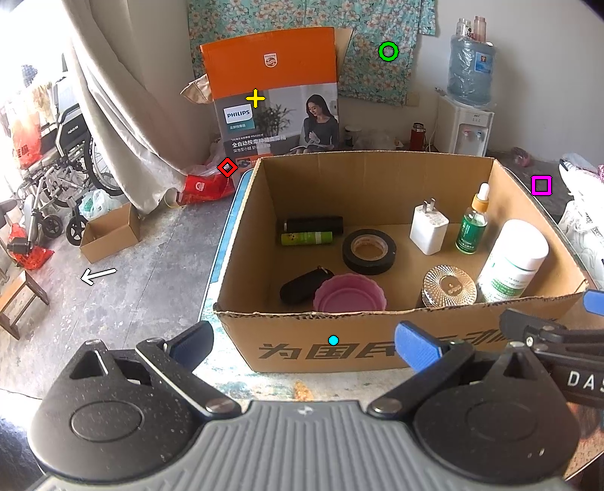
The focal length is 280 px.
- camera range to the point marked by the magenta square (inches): 50.4
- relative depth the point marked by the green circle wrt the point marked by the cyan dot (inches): 40.1
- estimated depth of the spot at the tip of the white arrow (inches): 40.4
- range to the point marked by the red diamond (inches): 47.8
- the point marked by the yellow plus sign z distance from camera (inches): 34.2
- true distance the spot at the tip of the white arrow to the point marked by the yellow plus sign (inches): 43.0
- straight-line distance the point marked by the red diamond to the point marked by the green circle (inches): 43.5
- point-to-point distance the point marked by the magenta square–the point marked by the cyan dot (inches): 75.6
